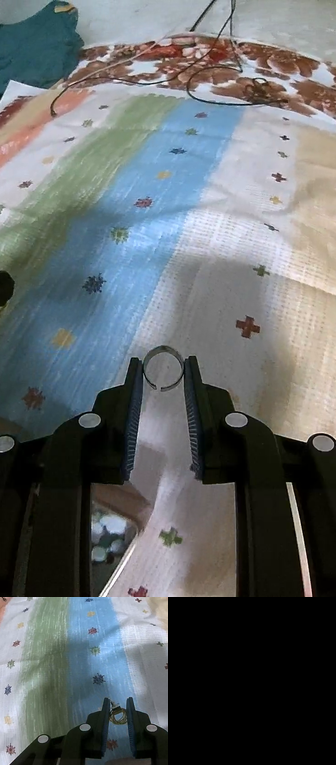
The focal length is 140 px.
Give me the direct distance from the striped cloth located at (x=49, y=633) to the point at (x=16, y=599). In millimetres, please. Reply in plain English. Straight-line distance, the striped cloth located at (x=49, y=633) to the point at (x=16, y=599): 242 millimeters.
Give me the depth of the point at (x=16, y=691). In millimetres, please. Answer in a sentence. In this image, the depth of the point at (x=16, y=691) is roughly 247 millimeters.
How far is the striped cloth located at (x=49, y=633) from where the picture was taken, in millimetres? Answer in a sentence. The estimated depth of the striped cloth located at (x=49, y=633) from the camera is 294 millimeters.
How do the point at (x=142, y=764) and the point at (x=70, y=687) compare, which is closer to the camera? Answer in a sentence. Comparing the point at (x=142, y=764) with the point at (x=70, y=687), the nearer to the camera is the point at (x=142, y=764).
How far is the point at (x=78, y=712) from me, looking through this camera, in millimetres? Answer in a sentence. The point at (x=78, y=712) is at a depth of 227 millimeters.
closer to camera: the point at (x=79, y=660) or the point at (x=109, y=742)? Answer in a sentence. The nearer to the camera, of the point at (x=79, y=660) and the point at (x=109, y=742), is the point at (x=109, y=742).
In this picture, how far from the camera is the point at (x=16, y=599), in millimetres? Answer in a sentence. The depth of the point at (x=16, y=599) is 365 millimeters.
